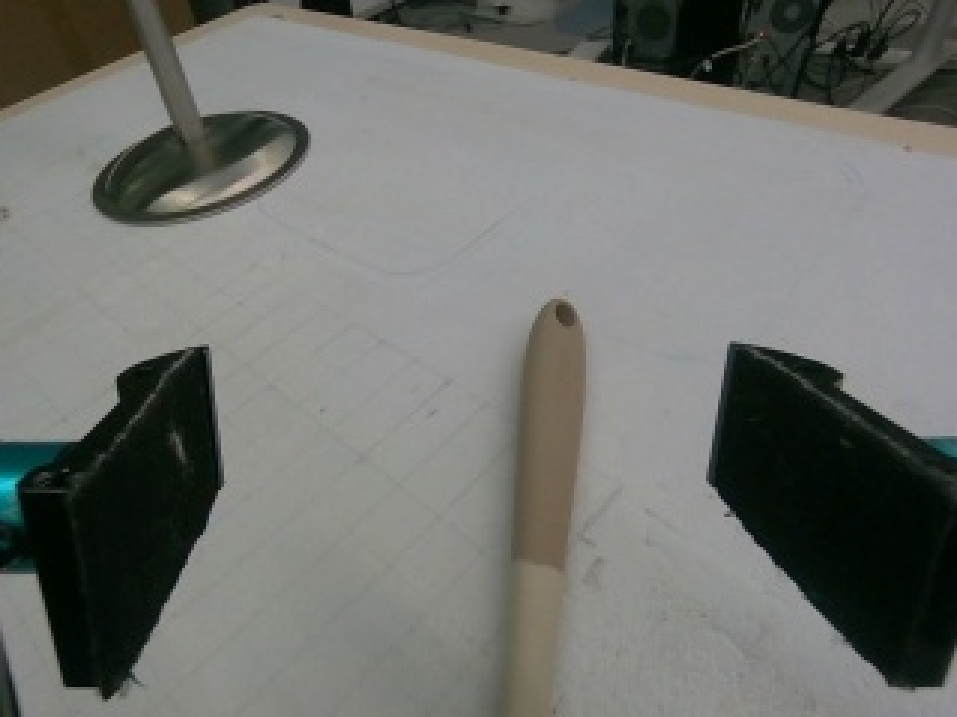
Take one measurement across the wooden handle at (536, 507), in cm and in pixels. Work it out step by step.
Real size ≈ 1.7 cm
Edge pixels: (517, 506), (570, 510)
Apparent size = √((570 - 517)² + (510 - 506)²) = 53 px
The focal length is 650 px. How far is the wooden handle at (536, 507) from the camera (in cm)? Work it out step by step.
Depth = focal length · real size / apparent size = 650 · 1.7 / 53 = 20.8 cm
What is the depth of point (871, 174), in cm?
31.4
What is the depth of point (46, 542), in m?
0.06
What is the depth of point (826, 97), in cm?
157.1
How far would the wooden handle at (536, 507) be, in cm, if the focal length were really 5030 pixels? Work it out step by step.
Depth = focal length · real size / apparent size = 5030 · 1.7 / 53 = 161.3 cm
